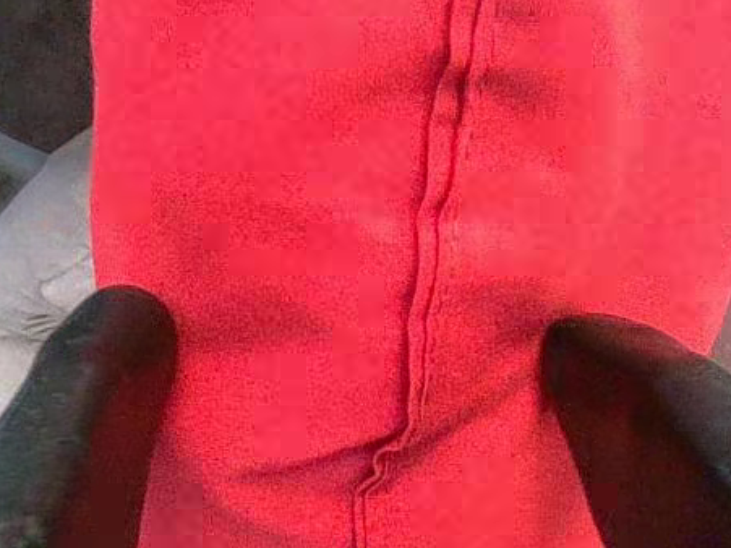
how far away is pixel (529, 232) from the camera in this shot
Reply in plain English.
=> Roughly 8.4 cm from the viewpoint.
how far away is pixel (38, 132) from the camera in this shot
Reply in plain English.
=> Roughly 49.3 cm from the viewpoint.
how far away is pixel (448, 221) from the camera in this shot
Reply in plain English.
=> Roughly 8.0 cm from the viewpoint.
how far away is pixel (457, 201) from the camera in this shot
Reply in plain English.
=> Roughly 8.0 cm from the viewpoint.
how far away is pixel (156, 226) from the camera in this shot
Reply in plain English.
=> Roughly 9.0 cm from the viewpoint.
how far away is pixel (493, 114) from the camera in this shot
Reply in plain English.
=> Roughly 8.0 cm from the viewpoint.
